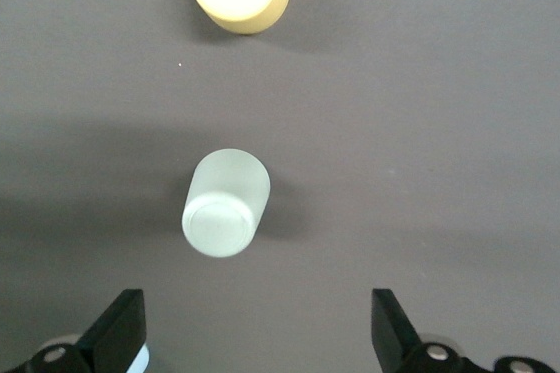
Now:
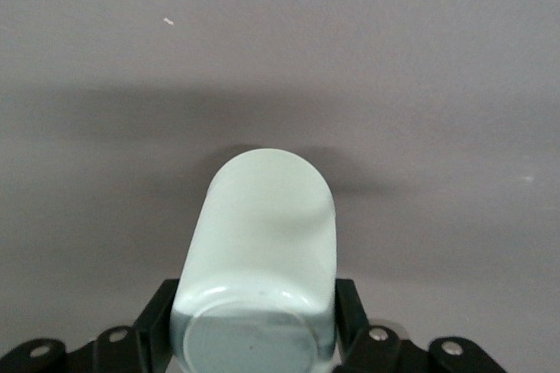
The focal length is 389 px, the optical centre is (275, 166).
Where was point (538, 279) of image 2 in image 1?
[404, 240]
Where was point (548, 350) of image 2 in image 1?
[414, 291]
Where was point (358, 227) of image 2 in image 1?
[290, 200]
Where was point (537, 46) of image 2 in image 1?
[391, 93]
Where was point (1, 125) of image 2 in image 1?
[62, 121]
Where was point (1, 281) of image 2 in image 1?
[41, 231]
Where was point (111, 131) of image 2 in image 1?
[135, 129]
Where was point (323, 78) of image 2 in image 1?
[269, 104]
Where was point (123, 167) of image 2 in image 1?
[140, 153]
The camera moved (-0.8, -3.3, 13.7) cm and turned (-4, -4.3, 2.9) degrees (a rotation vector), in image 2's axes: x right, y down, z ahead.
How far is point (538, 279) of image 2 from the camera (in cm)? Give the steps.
Match in image 1: (404, 240)
Lens distortion: small
Without the rotation = (404, 240) rotated by (4, 4.3, -2.9) degrees = (439, 206)
Parallax in x = 439 - 538 = -99 px
Pixels from centre = 439 - 275 = 164 px
Depth = (focal length × move right - pixels from centre × move ahead) / parallax = (389 × (-0.8) - 164 × 13.7) / (-99) = (-311.2 - 2246.8) / (-99) = -2558 / (-99) = 25.8 cm
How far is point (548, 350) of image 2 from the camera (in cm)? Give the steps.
Match in image 1: (414, 291)
Lens distortion: small
Without the rotation = (414, 291) rotated by (4, 4.3, -2.9) degrees = (450, 257)
Parallax in x = 450 - 548 = -98 px
Pixels from centre = 450 - 275 = 175 px
Depth = (focal length × move right - pixels from centre × move ahead) / parallax = (389 × (-0.8) - 175 × 13.7) / (-98) = (-311.2 - 2397.5) / (-98) = -2708.7 / (-98) = 27.6 cm
